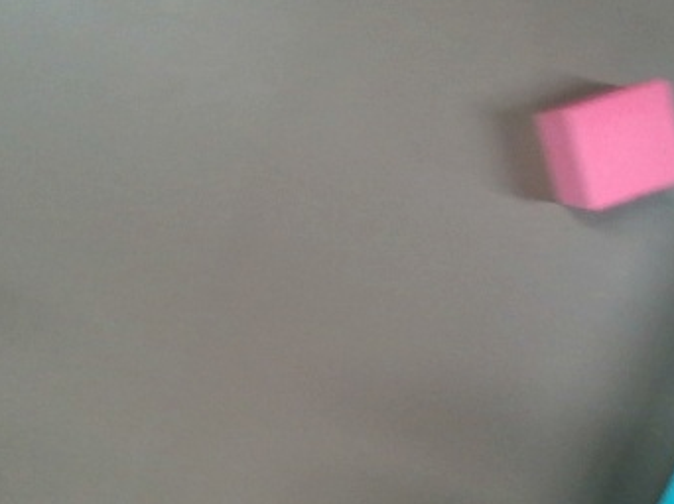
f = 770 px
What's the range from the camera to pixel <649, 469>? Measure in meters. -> approx. 0.514 m
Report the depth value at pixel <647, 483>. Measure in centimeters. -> approx. 51.5 cm
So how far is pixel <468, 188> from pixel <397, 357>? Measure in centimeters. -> approx. 11.9 cm
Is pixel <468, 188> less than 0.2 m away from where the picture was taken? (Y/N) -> N
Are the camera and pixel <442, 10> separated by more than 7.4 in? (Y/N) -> Y
